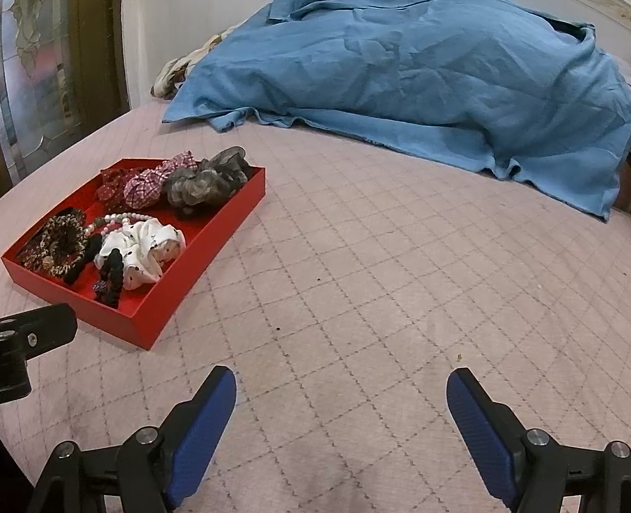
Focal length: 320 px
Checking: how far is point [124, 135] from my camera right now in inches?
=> 23.4
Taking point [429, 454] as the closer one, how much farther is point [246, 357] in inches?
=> 2.1
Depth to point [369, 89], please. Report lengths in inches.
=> 20.8
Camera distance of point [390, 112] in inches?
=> 21.3
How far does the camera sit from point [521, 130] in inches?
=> 18.1
